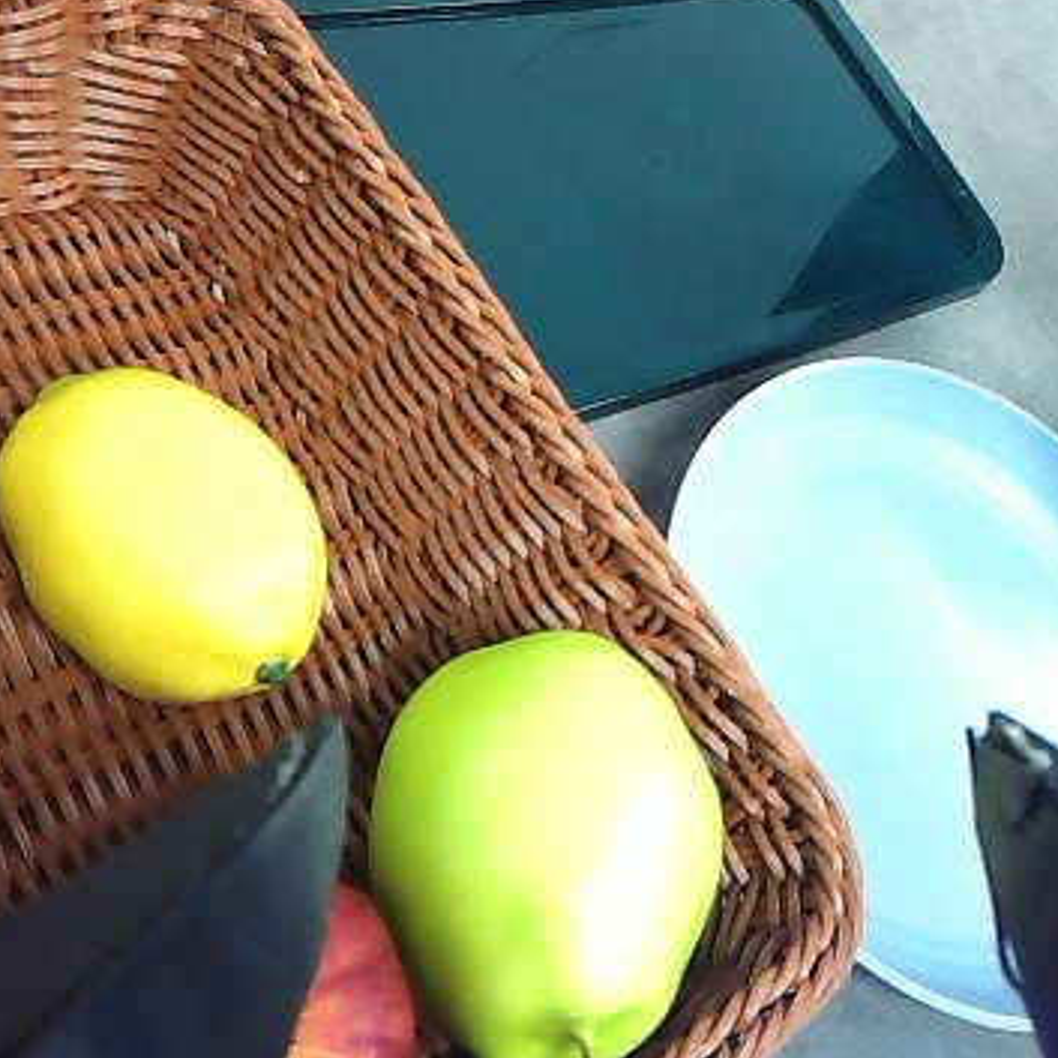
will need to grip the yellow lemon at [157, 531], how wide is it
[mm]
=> The true width of the yellow lemon at [157, 531] is 76 mm.
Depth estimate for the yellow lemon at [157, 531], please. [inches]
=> The depth of the yellow lemon at [157, 531] is 10.6 in.
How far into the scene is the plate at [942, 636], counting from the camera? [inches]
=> From where the picture was taken, the plate at [942, 636] is about 16.8 in away.
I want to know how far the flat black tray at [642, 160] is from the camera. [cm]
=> The distance from the camera to the flat black tray at [642, 160] is 47.1 cm.
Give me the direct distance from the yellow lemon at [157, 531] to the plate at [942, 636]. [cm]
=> Straight-line distance, the yellow lemon at [157, 531] to the plate at [942, 636]: 24.7 cm.
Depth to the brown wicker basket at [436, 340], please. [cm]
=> Relative to the camera, the brown wicker basket at [436, 340] sits at a depth of 33.0 cm.
